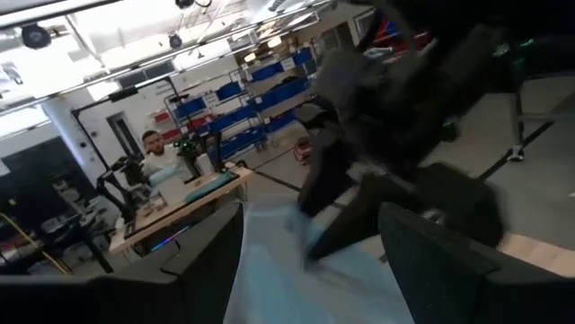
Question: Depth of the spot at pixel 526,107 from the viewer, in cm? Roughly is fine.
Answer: ~280 cm

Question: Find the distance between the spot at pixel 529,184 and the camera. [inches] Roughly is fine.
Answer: ~81 in

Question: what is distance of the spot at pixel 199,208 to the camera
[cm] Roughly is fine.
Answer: ~224 cm

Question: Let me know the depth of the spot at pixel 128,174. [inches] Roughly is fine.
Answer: ~90 in

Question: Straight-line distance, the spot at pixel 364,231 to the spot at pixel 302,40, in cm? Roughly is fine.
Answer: ~561 cm

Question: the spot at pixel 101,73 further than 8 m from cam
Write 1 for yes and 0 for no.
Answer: 0

